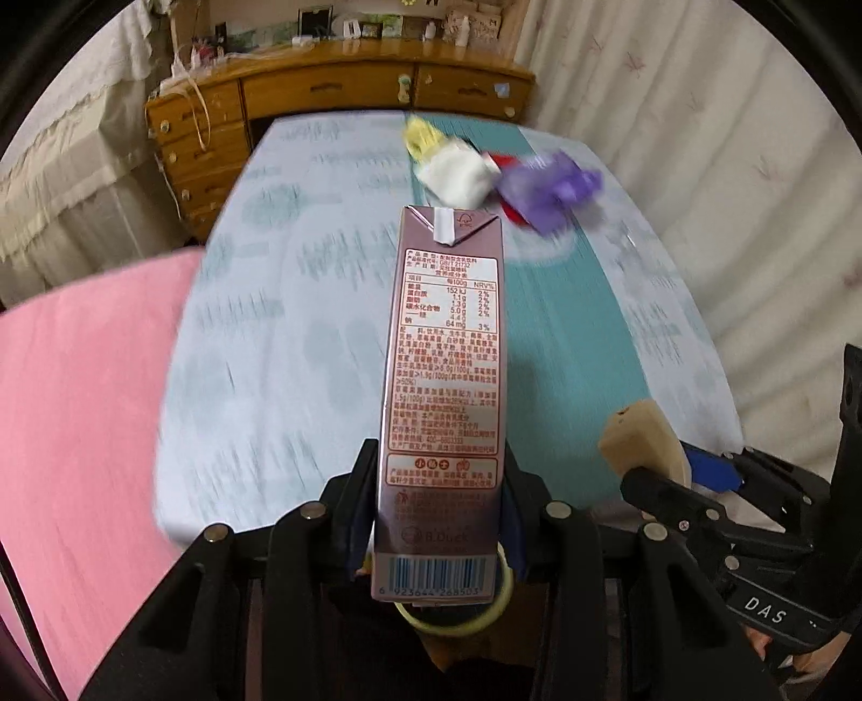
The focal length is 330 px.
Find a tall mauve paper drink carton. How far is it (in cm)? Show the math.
Location: (445, 389)
Edge pixels: (383, 403), (505, 411)
Size in pixels = √((505 - 383)² + (411 - 403)²) = 122 px
Real size ≈ 3.4 cm
Depth = focal length × real size / size in pixels = 330 × 3.4 / 122 = 9.2 cm
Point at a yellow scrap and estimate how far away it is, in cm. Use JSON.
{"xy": [423, 138], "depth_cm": 37.0}
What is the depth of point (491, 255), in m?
0.10
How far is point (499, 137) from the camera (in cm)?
48.8
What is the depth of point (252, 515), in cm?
19.6
